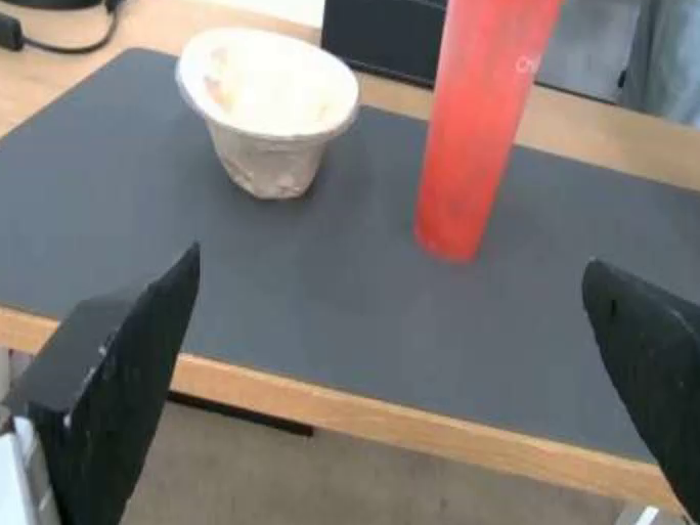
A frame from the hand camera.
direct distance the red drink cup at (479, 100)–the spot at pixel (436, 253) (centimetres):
10
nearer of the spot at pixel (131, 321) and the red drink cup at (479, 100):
spot at pixel (131, 321)
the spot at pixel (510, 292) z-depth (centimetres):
39
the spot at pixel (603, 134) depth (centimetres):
72
